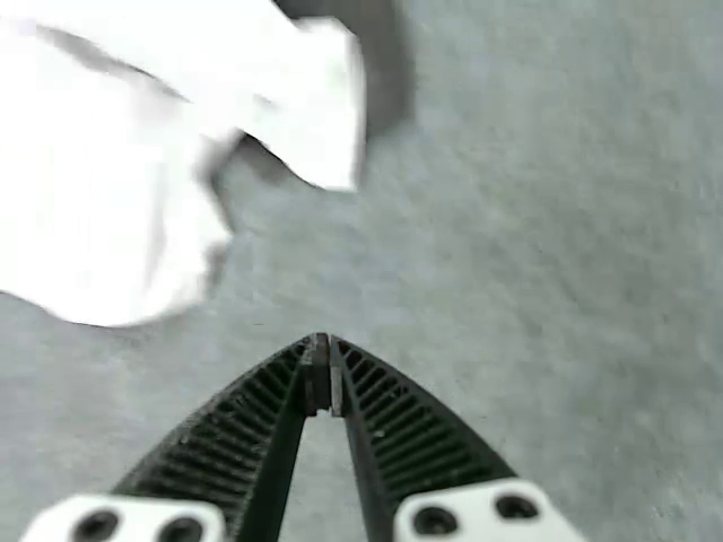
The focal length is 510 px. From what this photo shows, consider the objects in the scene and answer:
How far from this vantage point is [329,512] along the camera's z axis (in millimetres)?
277

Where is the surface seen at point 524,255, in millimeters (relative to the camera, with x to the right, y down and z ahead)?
(96, -5, 279)

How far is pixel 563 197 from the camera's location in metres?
0.280

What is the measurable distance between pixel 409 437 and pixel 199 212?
210mm

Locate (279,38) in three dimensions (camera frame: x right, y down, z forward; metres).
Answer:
(-0.035, -0.115, 0.262)

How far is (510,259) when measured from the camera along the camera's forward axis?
27.8 centimetres

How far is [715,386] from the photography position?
0.280 metres

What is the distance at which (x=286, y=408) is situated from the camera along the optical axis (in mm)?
104

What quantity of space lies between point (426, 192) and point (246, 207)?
0.096 m

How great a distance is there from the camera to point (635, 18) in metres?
0.277

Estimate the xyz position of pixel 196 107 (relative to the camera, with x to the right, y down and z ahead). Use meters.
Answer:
(-0.080, -0.083, 0.273)

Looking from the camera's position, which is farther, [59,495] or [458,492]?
[59,495]

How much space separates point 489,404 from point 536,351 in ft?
0.125

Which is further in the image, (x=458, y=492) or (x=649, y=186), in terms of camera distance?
(x=649, y=186)

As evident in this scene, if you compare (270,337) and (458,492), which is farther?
(270,337)

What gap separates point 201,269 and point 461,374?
0.492 feet

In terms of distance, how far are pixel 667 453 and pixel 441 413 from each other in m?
0.249

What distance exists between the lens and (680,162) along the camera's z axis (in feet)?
0.933

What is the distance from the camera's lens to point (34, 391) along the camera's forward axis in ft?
0.905

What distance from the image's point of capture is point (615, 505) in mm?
278

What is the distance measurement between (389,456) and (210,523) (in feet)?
0.101
